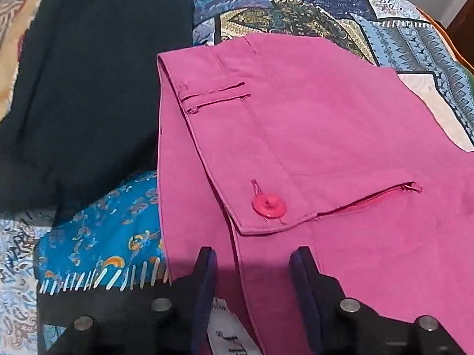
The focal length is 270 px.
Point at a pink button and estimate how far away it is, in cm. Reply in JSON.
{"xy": [269, 205], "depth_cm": 12.9}
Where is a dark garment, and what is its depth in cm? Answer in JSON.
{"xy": [79, 127], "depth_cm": 18.6}
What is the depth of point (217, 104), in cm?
17.1
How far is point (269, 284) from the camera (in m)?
0.108
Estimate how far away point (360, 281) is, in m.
0.121
